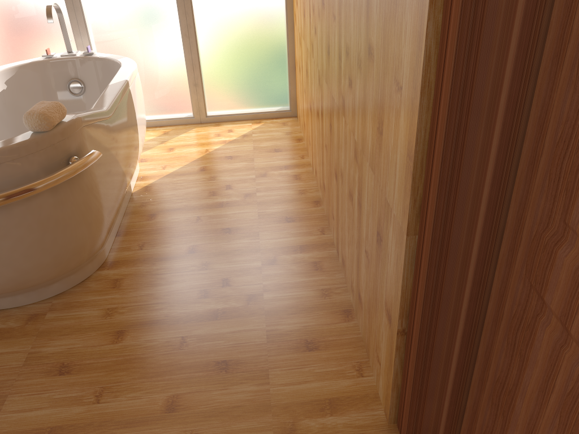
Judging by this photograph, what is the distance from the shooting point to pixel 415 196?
1.06 metres

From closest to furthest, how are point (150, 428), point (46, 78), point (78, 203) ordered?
1. point (150, 428)
2. point (78, 203)
3. point (46, 78)

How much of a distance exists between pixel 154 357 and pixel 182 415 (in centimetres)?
27

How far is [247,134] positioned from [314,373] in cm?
210

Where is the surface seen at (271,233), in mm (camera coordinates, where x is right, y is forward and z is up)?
(-83, 2343, -75)

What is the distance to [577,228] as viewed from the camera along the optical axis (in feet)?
2.49

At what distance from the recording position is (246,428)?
1.46 metres

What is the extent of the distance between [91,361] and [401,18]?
4.74 feet

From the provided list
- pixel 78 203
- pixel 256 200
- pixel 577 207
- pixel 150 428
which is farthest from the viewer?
pixel 256 200

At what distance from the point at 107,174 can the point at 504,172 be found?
5.34 ft

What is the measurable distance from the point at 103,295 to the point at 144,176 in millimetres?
1063

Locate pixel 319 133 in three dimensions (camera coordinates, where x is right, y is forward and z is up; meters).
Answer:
(0.15, 2.45, 0.41)

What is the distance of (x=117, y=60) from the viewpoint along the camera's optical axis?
285 cm

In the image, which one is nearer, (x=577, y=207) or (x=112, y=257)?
(x=577, y=207)

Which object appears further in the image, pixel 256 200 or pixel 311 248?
pixel 256 200

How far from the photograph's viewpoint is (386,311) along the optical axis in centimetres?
136

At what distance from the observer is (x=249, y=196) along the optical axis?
265cm

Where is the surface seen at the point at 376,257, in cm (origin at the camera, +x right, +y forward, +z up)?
(25, 143, -12)

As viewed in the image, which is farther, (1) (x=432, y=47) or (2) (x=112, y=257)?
(2) (x=112, y=257)

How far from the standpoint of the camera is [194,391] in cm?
158

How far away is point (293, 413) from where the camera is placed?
1497 millimetres

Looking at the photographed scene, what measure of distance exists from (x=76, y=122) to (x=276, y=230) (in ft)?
3.27

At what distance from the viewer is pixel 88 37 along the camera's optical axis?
3258 mm
